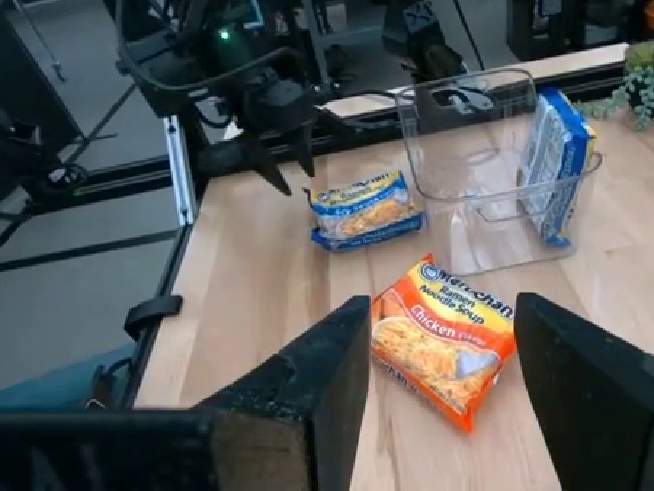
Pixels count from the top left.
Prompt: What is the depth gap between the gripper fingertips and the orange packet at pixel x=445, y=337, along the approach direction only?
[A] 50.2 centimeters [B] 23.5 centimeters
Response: B

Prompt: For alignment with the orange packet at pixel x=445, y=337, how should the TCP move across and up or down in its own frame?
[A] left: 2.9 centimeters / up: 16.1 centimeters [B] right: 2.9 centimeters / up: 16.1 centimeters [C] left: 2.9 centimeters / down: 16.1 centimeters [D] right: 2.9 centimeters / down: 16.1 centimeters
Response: D

